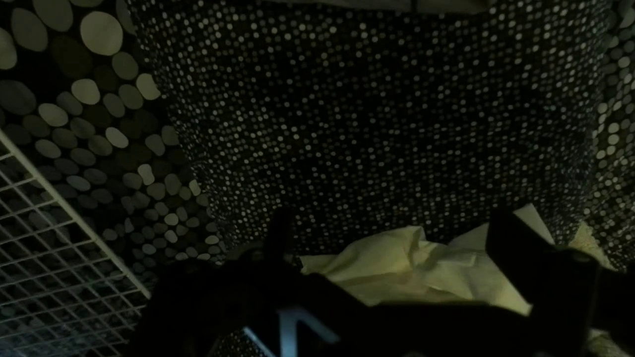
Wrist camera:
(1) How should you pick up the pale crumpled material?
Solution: Pinch a raised fold gently, then lift slowly
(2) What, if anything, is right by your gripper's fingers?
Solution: A crumpled, pale cloth-like material
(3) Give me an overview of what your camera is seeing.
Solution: The view is dim, with dark fabric covered in pale dots of varying sizes filling most of it. Something pale and crumpled lies near my gripper at the bottom, and a white wire grid is on the left.
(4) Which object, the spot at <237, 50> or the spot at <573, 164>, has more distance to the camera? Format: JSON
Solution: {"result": "spot at <573, 164>"}
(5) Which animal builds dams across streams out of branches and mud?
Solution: The beaver
